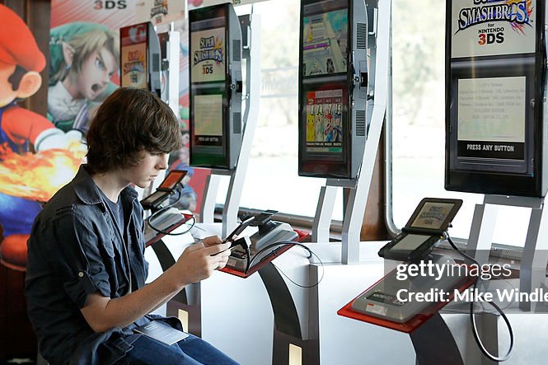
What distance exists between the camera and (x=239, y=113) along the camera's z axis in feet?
12.8

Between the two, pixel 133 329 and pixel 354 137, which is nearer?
pixel 133 329

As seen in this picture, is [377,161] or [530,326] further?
[377,161]

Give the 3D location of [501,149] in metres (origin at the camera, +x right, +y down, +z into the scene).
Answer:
(0.61, -0.09, 2.39)

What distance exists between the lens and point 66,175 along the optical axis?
525 centimetres

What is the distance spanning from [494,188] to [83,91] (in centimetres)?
353

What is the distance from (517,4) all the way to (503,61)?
0.50 feet

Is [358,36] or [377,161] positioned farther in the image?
[377,161]

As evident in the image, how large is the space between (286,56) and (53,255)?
2.85 metres

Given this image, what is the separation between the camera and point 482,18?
8.01ft

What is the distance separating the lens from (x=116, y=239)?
2.62 m

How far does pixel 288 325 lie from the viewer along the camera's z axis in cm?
318

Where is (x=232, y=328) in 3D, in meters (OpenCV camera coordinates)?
(-0.17, 0.62, 3.80)

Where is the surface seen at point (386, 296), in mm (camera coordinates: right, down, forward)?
(300, 302, 2369)

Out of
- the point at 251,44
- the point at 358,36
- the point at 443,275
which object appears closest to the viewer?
the point at 443,275

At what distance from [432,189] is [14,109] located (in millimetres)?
2578

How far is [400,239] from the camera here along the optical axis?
2.43 metres

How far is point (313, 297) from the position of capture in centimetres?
307

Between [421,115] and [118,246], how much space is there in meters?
1.92

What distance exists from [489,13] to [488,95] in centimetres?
22

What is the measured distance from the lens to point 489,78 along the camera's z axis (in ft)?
7.94

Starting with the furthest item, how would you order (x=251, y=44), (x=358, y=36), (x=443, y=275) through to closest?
1. (x=251, y=44)
2. (x=358, y=36)
3. (x=443, y=275)

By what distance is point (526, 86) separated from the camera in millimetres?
2303
